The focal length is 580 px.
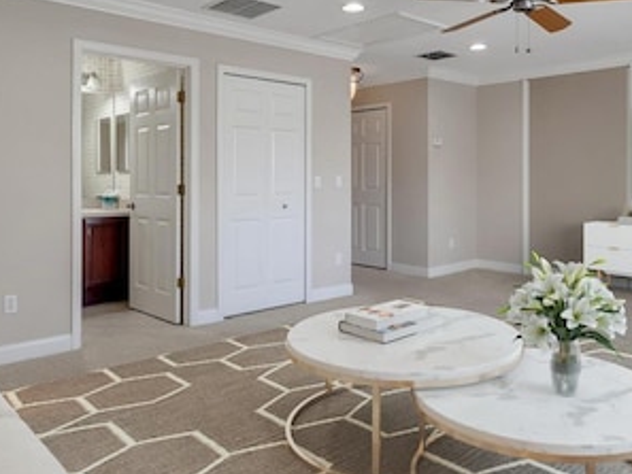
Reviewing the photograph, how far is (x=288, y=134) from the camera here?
5097mm

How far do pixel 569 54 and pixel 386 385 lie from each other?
15.5 ft

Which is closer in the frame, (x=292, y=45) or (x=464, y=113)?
(x=292, y=45)

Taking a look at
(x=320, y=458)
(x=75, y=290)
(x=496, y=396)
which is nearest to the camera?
(x=496, y=396)

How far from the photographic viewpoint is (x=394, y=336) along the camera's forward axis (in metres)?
2.59

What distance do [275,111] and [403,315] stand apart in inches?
110

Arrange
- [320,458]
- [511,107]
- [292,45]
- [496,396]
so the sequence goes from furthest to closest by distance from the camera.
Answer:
1. [511,107]
2. [292,45]
3. [320,458]
4. [496,396]

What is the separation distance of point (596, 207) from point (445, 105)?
2.01 meters

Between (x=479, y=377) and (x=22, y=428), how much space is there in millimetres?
1548

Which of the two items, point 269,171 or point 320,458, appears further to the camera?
point 269,171

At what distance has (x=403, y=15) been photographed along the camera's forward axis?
13.6ft

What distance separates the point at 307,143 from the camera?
5.23 metres

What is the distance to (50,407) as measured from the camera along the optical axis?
305cm

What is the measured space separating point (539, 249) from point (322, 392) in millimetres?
4353

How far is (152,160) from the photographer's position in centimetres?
487

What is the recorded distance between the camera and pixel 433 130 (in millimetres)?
6577

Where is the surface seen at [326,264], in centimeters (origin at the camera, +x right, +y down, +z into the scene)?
(10, 23, 558)

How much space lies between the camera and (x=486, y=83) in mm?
6960

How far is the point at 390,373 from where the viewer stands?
2.20 m

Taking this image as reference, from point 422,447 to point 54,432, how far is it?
166 centimetres

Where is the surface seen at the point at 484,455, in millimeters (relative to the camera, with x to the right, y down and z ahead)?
(702, 894, 2517)

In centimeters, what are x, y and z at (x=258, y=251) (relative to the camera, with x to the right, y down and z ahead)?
(-49, 10, 503)

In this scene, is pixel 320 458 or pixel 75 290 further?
pixel 75 290
